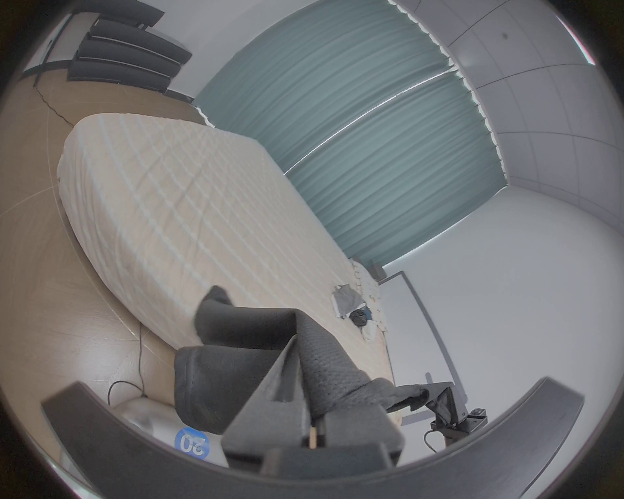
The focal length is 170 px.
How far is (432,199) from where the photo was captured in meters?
1.728

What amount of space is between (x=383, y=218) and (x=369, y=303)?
1.097m

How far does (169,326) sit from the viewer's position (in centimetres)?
31.4

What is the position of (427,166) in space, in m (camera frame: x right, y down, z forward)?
(1.324, -0.949, 1.568)

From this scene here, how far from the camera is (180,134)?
0.490m

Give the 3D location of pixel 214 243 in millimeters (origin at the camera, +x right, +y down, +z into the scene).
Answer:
(-278, -17, 445)

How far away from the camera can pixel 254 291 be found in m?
0.485

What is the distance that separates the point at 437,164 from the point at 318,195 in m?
1.470

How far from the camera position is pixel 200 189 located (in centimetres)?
48.3

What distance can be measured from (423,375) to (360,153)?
207.1 centimetres

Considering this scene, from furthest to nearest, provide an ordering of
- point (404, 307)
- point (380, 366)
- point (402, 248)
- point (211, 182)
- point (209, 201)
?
point (402, 248) → point (404, 307) → point (380, 366) → point (211, 182) → point (209, 201)

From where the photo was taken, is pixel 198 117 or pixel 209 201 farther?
pixel 198 117

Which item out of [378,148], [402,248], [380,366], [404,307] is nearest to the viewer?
[380,366]

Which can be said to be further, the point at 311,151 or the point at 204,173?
the point at 311,151

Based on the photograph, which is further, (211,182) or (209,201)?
(211,182)

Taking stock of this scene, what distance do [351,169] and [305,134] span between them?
635mm

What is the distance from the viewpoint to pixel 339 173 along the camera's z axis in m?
1.765

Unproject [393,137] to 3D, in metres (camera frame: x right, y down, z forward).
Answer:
(0.883, -1.205, 1.502)

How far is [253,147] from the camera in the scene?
3.903 ft

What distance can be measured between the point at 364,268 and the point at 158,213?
1.747 m

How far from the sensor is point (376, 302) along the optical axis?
1382 mm

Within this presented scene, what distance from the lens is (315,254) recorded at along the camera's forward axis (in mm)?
1065

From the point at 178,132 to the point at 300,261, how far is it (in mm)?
805
